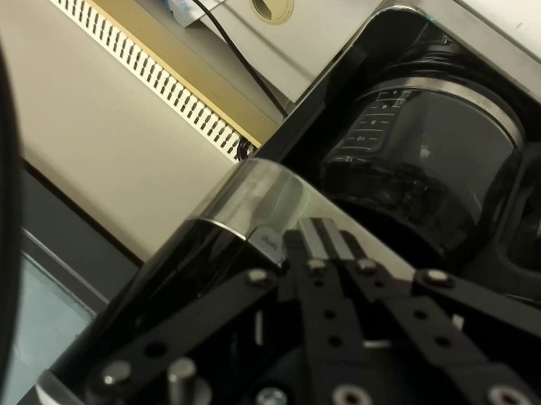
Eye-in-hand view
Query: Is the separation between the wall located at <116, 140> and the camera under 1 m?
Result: Yep.
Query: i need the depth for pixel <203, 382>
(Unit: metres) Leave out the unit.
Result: 0.092
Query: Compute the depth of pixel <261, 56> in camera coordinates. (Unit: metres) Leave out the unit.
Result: 0.639
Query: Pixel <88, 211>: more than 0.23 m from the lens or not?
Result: Yep.
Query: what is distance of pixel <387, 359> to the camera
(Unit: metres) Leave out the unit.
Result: 0.094
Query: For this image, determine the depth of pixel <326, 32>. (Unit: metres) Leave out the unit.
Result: 0.568
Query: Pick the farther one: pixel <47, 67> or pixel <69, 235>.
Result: pixel <47, 67>
